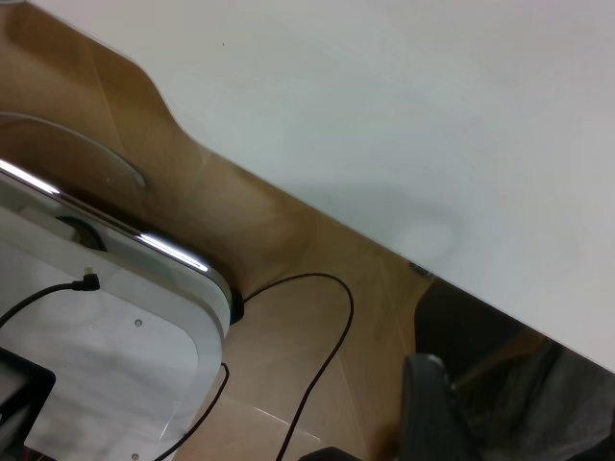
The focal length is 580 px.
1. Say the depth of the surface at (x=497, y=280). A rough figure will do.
40 cm
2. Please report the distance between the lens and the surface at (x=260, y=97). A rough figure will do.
37 cm
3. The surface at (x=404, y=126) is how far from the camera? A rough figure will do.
38 cm
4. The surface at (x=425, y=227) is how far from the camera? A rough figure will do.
39 cm
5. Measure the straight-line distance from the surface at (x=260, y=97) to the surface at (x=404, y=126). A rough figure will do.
9 cm
